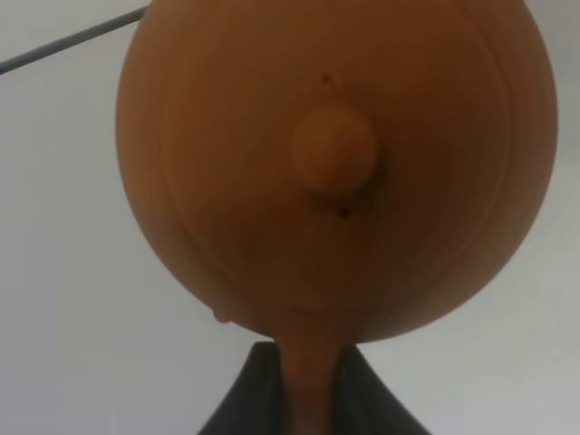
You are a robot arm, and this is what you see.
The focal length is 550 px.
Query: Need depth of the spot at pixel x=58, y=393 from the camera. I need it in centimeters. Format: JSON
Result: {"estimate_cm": 30.0}
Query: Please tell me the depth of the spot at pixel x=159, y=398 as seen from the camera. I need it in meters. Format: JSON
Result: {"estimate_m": 0.297}
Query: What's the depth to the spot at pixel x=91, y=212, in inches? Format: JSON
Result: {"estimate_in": 9.9}
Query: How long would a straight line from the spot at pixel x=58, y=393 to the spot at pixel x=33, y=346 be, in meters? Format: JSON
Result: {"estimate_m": 0.031}
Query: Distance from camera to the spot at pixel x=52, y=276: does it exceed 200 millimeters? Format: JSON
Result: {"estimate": true}
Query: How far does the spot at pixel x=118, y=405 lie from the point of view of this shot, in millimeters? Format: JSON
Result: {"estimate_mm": 300}
